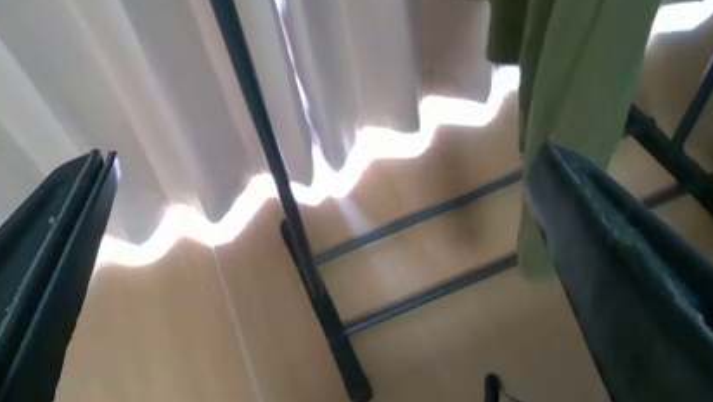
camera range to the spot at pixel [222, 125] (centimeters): 96.5
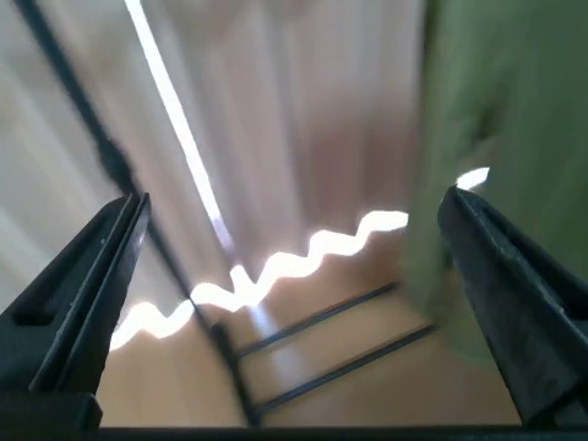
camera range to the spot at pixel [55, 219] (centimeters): 76.3
